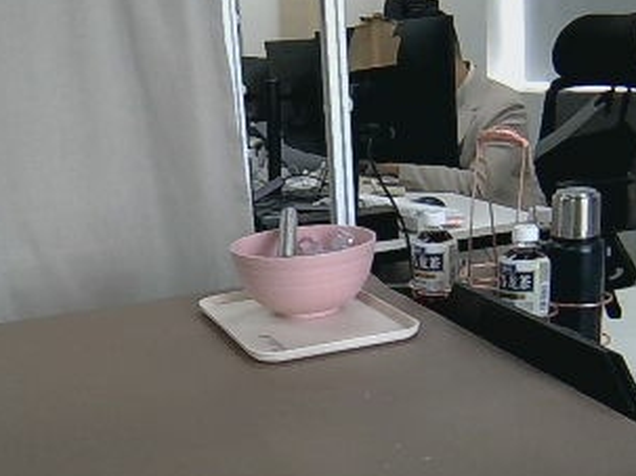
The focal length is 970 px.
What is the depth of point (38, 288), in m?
1.993
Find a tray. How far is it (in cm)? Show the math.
Location: (366, 321)
Endpoints: (221, 327), (418, 327)
Size in the image = 418 - 221 = 197 px
Real size ≈ 26.0 cm
Depth = focal length × real size / size in the image = 970 × 26.0 / 197 = 128.0 cm
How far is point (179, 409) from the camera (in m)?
1.027
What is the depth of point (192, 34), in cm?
192.3
